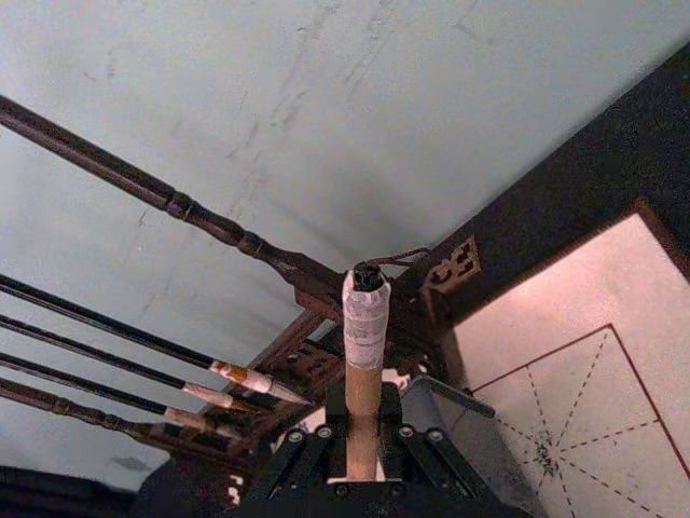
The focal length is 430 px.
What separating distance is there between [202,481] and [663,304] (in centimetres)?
37.8

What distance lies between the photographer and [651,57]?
26.6 centimetres

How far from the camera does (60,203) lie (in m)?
0.357

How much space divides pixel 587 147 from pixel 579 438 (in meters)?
0.186

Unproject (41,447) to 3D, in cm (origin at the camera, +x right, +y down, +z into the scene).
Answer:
(-53.1, 33.1, 74.2)

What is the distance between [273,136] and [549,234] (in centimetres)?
20.2

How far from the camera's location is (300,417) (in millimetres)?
425

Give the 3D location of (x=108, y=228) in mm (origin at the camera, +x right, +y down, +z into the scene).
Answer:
(-209, -28, 376)

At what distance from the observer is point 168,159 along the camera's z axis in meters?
0.325

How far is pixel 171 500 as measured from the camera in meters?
0.654

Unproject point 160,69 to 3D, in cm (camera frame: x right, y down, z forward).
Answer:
(-11.9, -12.4, 27.6)

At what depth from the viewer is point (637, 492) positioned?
0.173m

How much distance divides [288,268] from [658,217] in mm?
194

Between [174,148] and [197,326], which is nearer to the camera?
[174,148]

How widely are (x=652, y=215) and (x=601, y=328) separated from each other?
0.212 ft

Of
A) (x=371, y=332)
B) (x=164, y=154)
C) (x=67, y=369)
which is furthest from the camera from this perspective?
(x=67, y=369)

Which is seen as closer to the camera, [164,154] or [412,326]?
[412,326]

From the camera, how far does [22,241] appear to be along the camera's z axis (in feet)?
1.282

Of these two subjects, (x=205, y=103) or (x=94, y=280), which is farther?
(x=94, y=280)

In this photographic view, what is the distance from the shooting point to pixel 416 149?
31.5 centimetres

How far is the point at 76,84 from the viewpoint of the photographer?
11.17 inches

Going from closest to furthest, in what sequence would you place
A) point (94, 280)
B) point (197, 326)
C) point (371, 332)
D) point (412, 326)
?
point (371, 332), point (412, 326), point (94, 280), point (197, 326)

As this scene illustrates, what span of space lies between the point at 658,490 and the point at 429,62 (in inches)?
9.91
